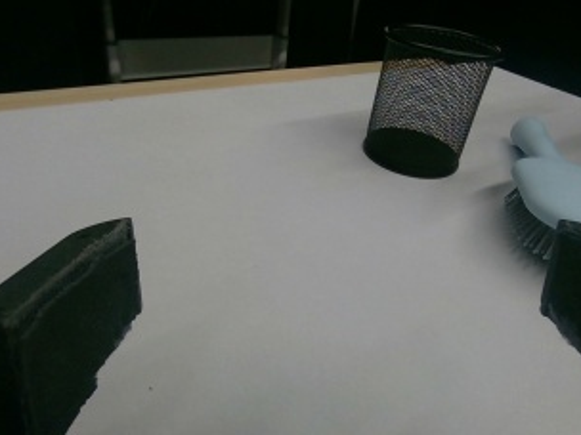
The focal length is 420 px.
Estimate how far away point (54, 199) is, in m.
0.25
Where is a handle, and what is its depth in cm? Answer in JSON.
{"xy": [530, 136], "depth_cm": 36.4}
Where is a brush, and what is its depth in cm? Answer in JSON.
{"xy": [560, 191], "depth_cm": 24.5}
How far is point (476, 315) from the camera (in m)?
0.21
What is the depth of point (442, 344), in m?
0.20
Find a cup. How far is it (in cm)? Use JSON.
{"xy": [440, 60], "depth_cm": 28.2}
